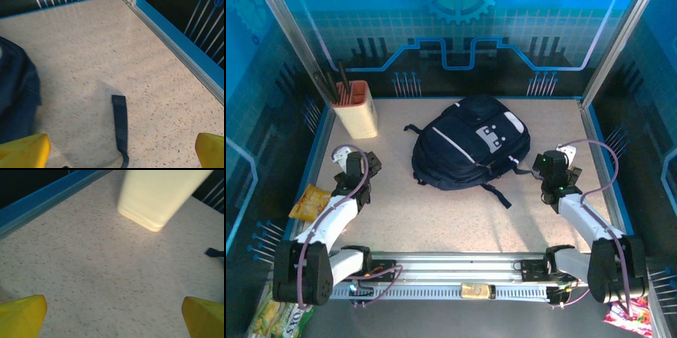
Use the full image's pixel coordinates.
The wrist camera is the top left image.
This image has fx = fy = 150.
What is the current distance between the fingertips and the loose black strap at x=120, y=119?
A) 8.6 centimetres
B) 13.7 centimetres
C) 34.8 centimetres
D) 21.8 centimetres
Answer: B
